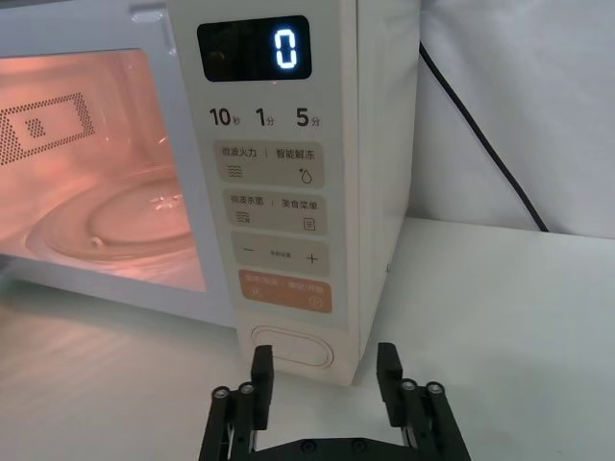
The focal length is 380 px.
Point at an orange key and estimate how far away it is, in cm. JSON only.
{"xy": [285, 291], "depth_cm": 22.6}
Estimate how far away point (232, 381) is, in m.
0.281
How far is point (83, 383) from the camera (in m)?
0.289
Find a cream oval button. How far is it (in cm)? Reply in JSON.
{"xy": [290, 347], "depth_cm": 25.0}
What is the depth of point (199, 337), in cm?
32.4
